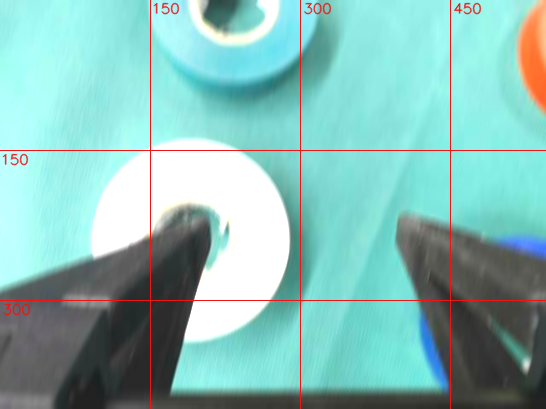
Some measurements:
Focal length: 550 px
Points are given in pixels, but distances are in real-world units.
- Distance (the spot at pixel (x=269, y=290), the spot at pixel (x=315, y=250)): 3.3 centimetres
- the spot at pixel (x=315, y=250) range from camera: 23.9 centimetres
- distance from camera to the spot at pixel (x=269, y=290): 21.7 centimetres
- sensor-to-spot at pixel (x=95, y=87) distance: 24.5 centimetres
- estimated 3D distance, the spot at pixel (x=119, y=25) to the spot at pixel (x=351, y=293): 15.8 centimetres
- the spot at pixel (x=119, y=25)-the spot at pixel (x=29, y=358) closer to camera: The spot at pixel (x=29, y=358)
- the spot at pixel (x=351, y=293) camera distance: 23.7 centimetres
